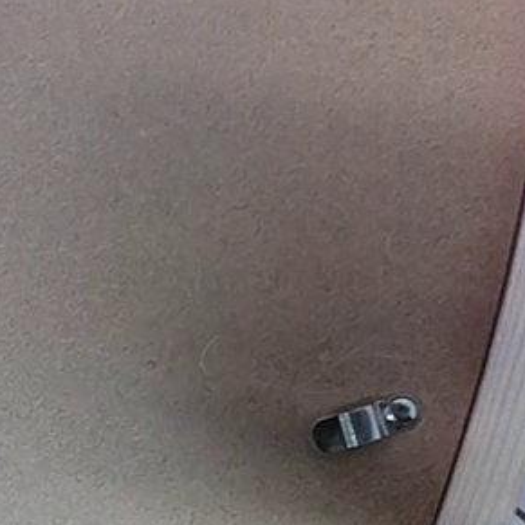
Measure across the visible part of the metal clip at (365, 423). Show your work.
Real span ≈ 2.3 cm
Edges: (312, 438), (419, 409)
Span in the image = √((419 − 312)² + (438 − 409)²) = 111 px
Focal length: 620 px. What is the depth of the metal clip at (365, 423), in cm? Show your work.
Distance = focal length × real span ÷ span in the image = 620 × 2.3 ÷ 111 = 12.8 cm
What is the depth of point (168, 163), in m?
0.15
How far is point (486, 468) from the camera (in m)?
0.12
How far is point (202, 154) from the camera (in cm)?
14.4
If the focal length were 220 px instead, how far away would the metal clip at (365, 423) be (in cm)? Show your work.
Distance = focal length × real span ÷ span in the image = 220 × 2.3 ÷ 111 = 4.6 cm
